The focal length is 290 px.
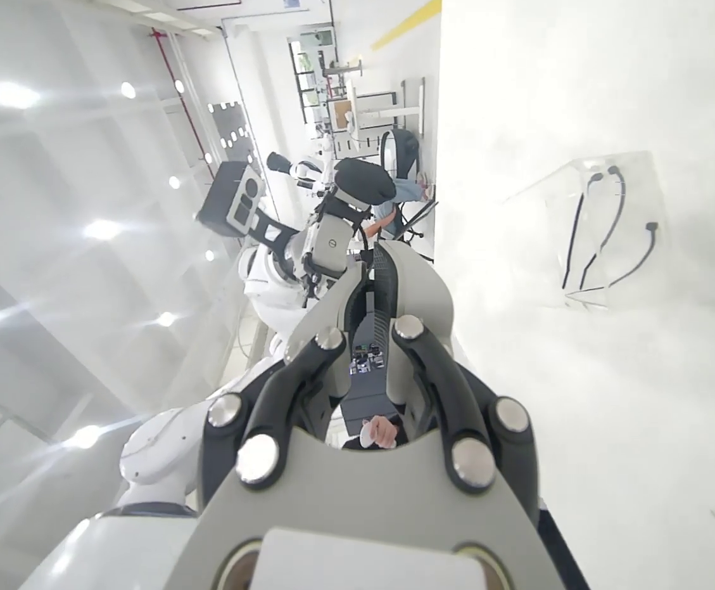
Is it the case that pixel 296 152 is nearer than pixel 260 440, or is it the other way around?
pixel 260 440

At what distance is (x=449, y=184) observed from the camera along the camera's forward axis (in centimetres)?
43.5

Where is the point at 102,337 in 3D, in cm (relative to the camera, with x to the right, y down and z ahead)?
(-313.0, 48.0, 371.6)

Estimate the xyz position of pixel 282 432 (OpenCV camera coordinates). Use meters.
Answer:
(-0.017, 0.030, 0.068)

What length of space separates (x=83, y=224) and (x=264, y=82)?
3.87 m

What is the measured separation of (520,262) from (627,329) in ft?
0.39

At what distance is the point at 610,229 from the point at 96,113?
18.793 feet

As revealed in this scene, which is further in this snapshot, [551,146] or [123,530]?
[123,530]

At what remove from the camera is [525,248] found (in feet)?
0.90

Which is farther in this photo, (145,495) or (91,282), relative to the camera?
(91,282)

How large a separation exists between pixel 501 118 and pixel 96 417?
5.07m

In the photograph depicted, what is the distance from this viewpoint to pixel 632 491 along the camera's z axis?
0.21m

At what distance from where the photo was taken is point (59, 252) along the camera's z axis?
336.0 centimetres

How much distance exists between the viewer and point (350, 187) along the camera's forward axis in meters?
0.26

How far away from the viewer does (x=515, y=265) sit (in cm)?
29.9

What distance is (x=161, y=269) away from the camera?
444.0cm

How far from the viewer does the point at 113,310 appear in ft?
12.64

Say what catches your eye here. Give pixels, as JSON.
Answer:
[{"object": "clear sleeve", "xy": [642, 198]}, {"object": "ties", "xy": [574, 232]}]
